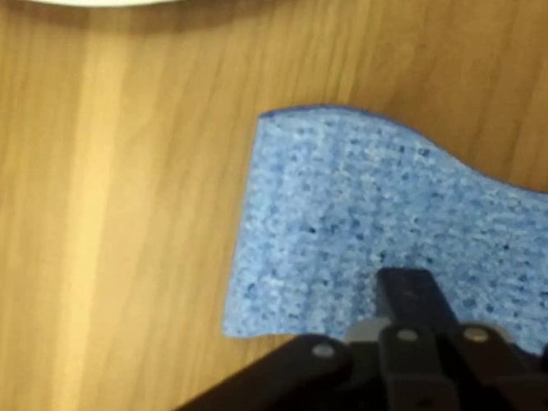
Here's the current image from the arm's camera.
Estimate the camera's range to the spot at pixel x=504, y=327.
about 18.1 centimeters

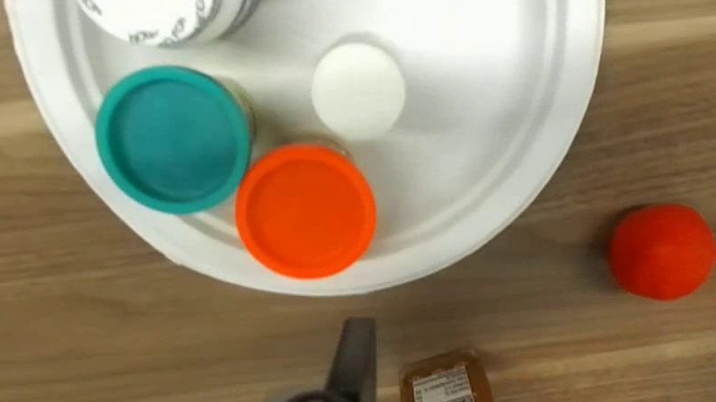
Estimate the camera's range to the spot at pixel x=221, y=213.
about 29.1 centimeters

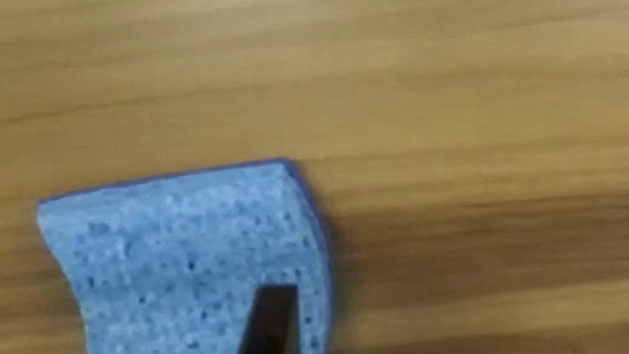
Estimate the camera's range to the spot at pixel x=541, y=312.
about 24.7 centimeters

